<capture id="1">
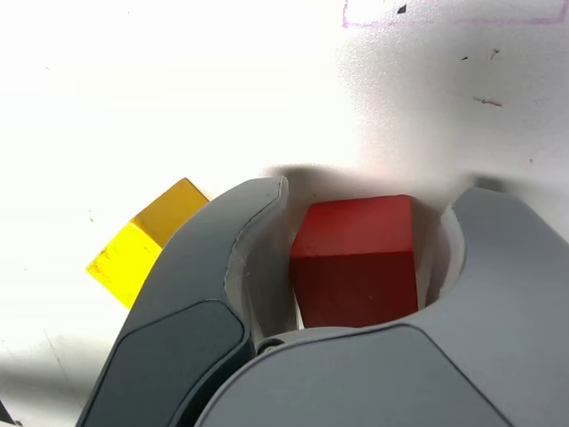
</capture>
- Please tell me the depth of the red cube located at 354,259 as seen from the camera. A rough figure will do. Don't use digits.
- One hundred fifteen millimetres.
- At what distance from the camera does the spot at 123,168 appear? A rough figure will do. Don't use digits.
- One hundred seventy-two millimetres.
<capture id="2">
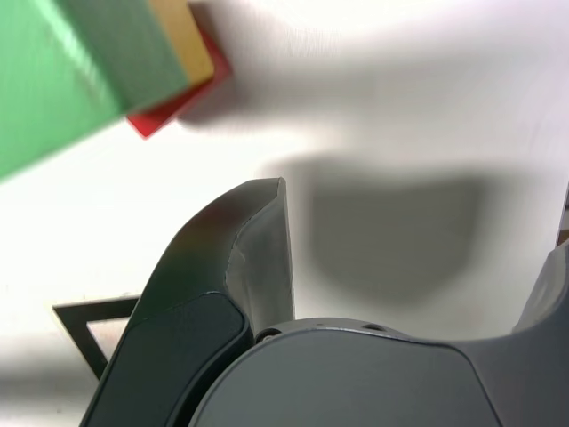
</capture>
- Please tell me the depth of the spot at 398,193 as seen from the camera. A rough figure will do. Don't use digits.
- One hundred ninety-one millimetres.
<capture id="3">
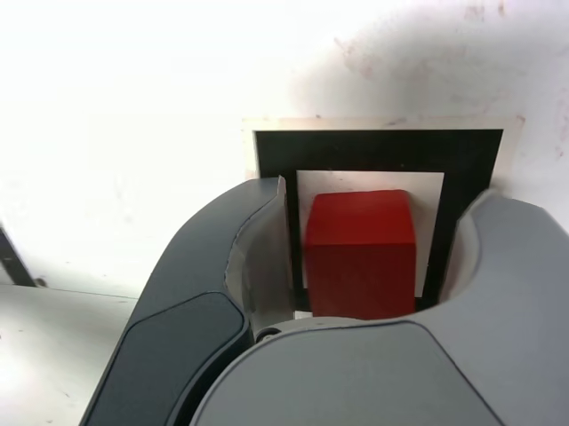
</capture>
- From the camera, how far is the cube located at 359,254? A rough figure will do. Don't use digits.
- One hundred twenty-three millimetres.
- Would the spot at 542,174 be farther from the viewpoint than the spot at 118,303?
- No.
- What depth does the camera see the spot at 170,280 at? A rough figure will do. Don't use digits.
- Eighty millimetres.
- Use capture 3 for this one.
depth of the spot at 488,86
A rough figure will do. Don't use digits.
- One hundred twenty-three millimetres.
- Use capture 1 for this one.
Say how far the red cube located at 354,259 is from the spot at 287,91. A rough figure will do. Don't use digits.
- Sixty-six millimetres.
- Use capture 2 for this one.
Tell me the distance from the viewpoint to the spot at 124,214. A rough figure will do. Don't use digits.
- Two hundred five millimetres.
